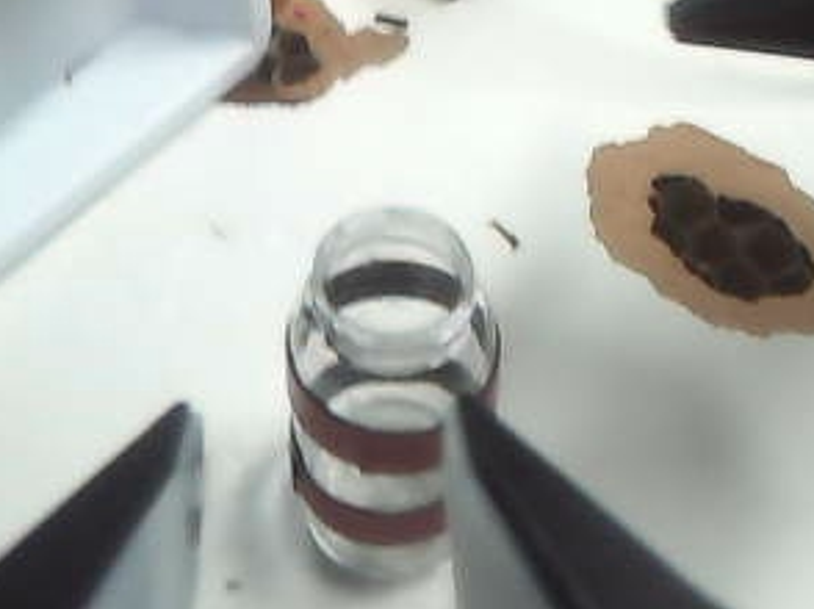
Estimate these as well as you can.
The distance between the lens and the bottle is 32.4 centimeters.
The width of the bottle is 5.6 centimeters.
